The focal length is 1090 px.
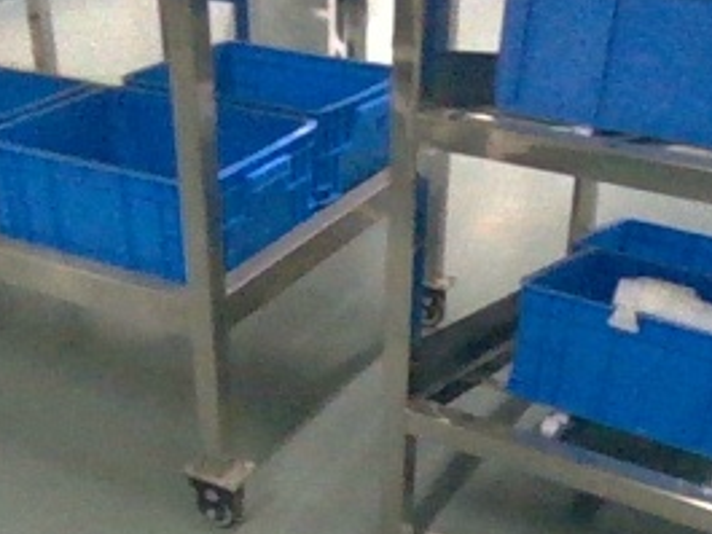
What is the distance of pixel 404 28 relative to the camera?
129.6cm

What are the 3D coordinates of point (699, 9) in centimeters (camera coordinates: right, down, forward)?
(36.8, -27.3, 119.2)

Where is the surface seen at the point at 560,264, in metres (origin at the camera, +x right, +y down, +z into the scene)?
(0.299, -0.001, 1.599)

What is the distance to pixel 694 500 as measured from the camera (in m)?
1.314

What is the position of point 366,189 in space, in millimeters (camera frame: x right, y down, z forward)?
(19, -129, 1898)

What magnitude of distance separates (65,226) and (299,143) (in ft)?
1.226

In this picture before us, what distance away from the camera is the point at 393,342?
146.3cm

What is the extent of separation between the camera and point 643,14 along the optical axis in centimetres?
122.5

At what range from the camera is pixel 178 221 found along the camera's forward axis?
1539mm

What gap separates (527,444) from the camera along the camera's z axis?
55.85 inches

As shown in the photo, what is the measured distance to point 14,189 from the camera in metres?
1.691

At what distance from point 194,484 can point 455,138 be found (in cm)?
69.7

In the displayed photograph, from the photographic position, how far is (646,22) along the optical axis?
122.4 cm

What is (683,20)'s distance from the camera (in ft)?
3.946
